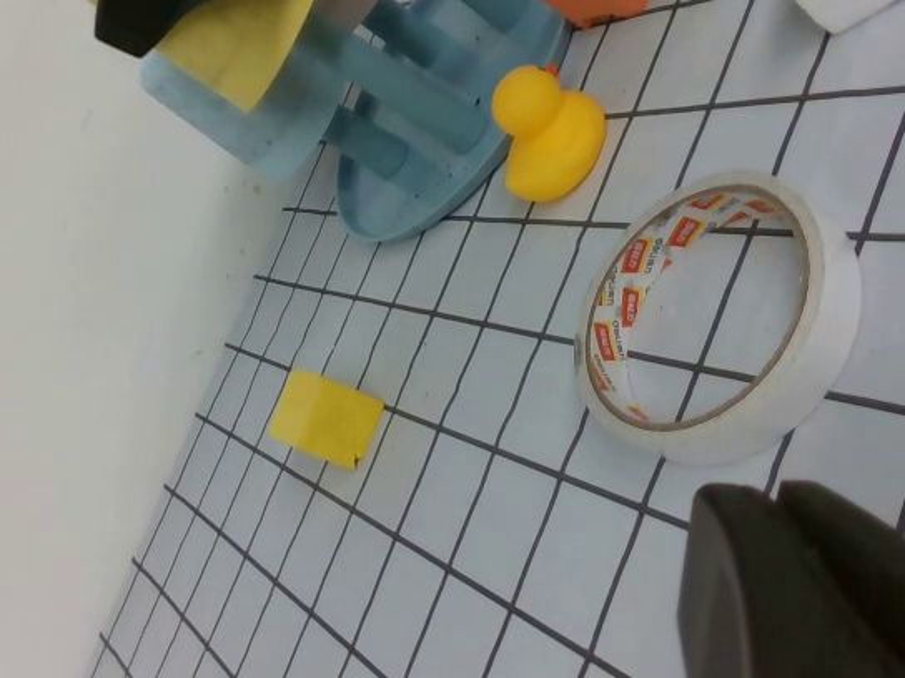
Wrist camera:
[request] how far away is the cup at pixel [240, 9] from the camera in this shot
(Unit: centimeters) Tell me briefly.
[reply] The depth of the cup at pixel [240, 9] is 40.7 centimeters.
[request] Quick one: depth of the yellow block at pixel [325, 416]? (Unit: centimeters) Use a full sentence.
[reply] The distance between the lens and the yellow block at pixel [325, 416] is 46.0 centimeters.
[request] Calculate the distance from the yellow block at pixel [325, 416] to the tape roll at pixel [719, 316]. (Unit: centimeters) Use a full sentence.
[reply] In the real scene, the yellow block at pixel [325, 416] and the tape roll at pixel [719, 316] are separated by 19.3 centimeters, point to point.
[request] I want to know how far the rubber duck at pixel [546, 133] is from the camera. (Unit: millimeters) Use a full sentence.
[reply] The distance from the camera to the rubber duck at pixel [546, 133] is 413 millimeters.
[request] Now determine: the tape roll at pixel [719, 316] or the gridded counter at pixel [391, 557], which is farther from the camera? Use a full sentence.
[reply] Of the tape roll at pixel [719, 316] and the gridded counter at pixel [391, 557], the one with the larger depth is the gridded counter.
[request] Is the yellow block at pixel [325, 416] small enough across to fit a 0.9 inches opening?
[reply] No.
